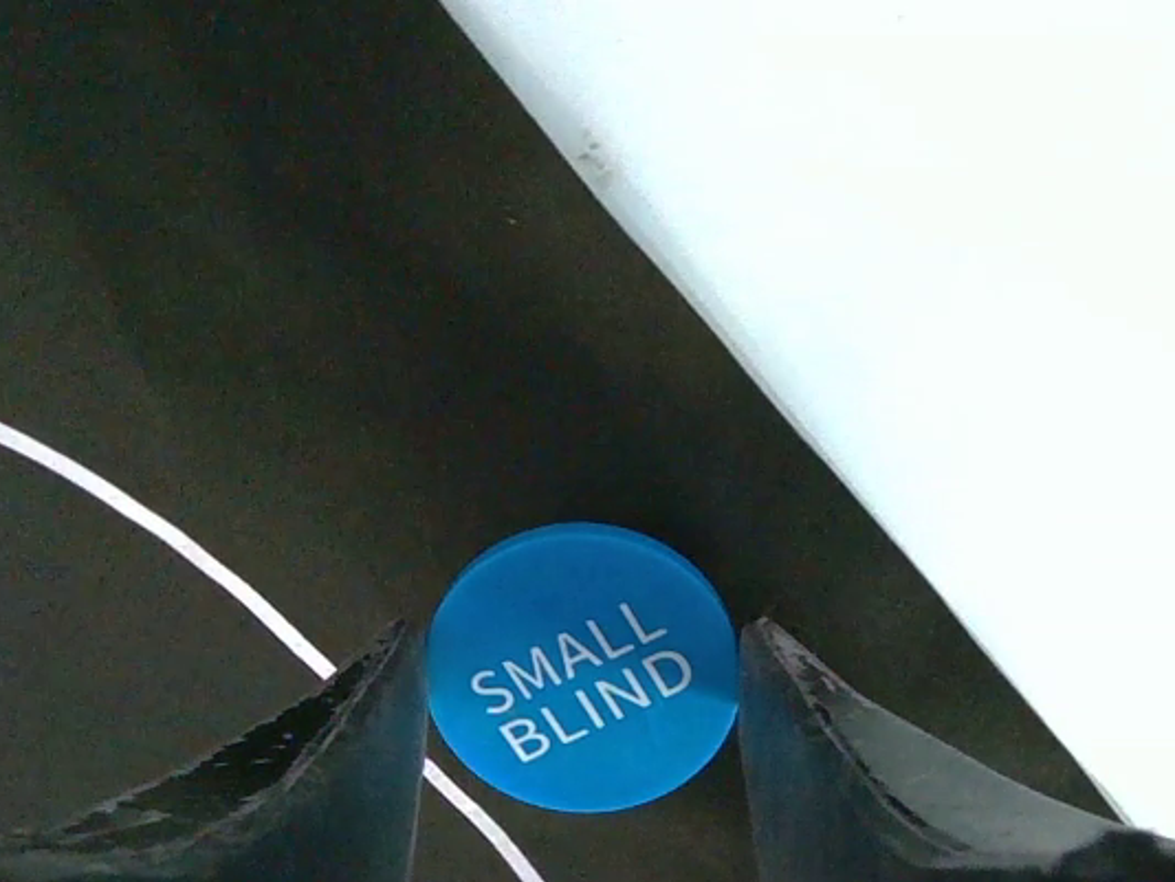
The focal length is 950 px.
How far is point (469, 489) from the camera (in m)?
0.16
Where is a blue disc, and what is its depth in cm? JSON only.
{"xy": [584, 638], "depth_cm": 15.1}
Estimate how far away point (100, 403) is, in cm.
16.6
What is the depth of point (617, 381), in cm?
15.2
